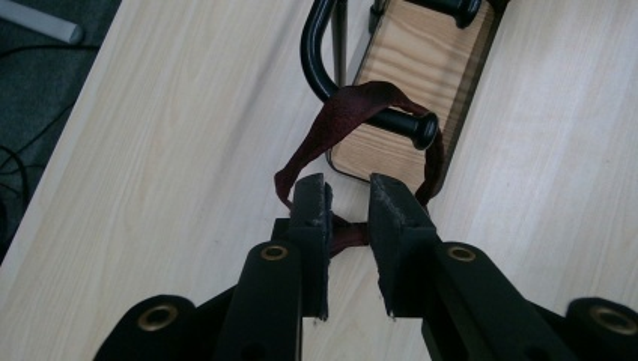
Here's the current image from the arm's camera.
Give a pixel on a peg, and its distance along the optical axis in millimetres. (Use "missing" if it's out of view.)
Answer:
410,128, 110 millimetres
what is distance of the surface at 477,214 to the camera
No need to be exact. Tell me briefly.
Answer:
Roughly 283 millimetres from the viewpoint.
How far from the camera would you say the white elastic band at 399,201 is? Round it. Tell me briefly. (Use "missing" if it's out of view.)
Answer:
missing
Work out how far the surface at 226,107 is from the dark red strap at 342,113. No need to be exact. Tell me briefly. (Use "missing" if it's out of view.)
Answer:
I'd say 238 millimetres.
